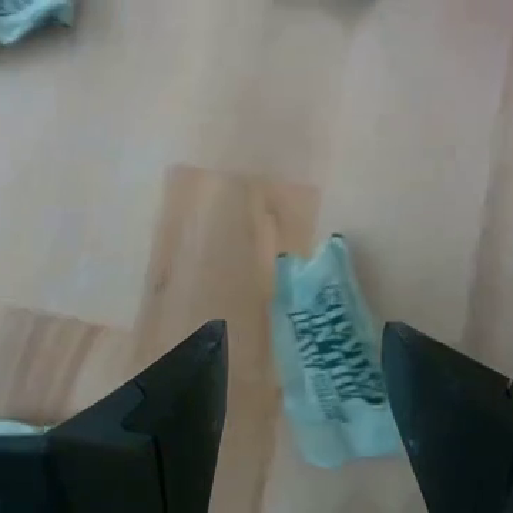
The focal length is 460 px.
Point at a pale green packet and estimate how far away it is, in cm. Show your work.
Pixel: (325, 332)
Opposite edges: (310, 261), (348, 459)
Size in pixels = sqrt((348 - 310)^2 + (459 - 261)^2) = 202 px
Real size: about 5.3 cm
Depth = focal length * real size / size in pixels = 460 * 5.3 / 202 = 12.1 cm
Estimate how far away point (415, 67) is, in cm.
12.6
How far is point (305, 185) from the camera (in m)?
0.13
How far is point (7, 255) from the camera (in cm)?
13.3
